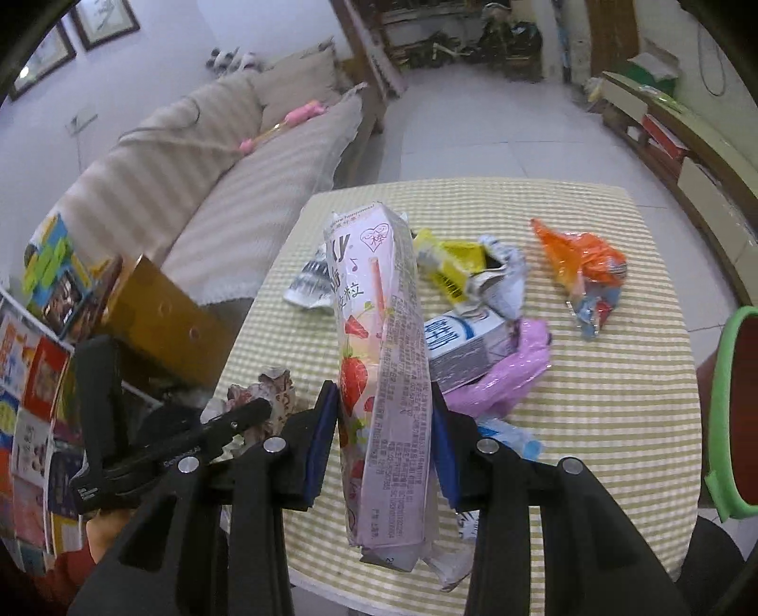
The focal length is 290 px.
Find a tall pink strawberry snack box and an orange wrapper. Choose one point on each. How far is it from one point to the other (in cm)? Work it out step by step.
Tall pink strawberry snack box: pixel (384, 379), depth ~ 9.7 cm
Orange wrapper: pixel (583, 266), depth ~ 21.1 cm
Offset in the image plane ~ 19.3 cm
Depth offset = 21.1 - 9.7 = 11.4 cm
Distance = sqrt(offset in the image plane**2 + depth offset**2) = sqrt(19.3**2 + 11.4**2) = 22.4 cm
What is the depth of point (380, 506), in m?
0.080
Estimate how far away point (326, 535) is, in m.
0.198
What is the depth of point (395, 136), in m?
1.606
